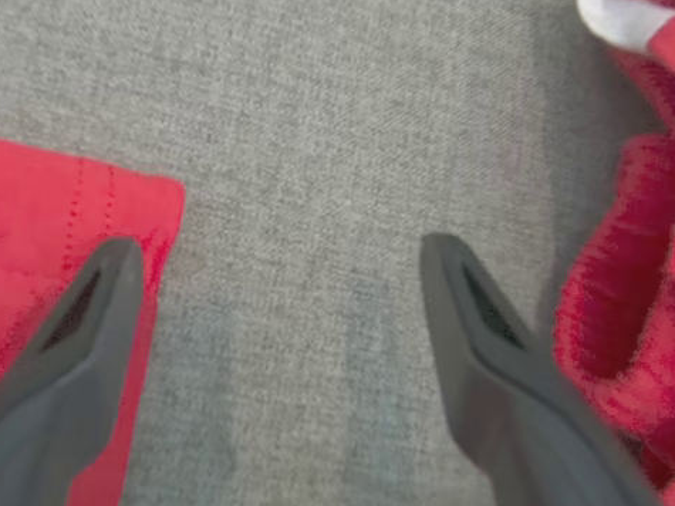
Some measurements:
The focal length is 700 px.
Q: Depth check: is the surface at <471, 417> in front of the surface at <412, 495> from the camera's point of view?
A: yes
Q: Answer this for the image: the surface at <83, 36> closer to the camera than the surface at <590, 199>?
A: yes
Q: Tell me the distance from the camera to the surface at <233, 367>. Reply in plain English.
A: About 12.6 centimeters.
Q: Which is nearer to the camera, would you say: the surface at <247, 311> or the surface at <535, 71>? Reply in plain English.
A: The surface at <247, 311>, it seems.
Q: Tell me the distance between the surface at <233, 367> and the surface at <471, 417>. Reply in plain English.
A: Around 5.0 centimeters, point to point.
